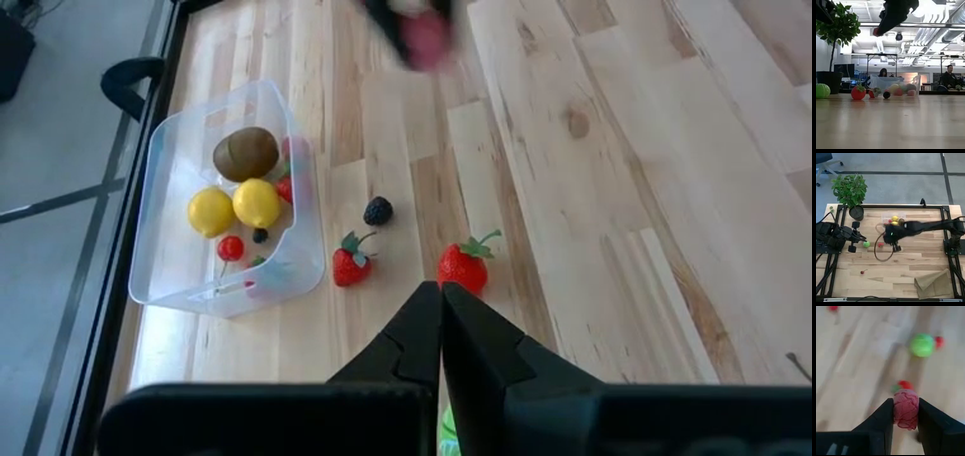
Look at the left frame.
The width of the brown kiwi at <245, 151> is 6.3 cm.
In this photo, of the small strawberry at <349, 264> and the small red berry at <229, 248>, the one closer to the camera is the small strawberry.
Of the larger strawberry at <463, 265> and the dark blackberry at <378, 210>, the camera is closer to the larger strawberry.
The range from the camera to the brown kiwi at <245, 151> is 39.0 cm.
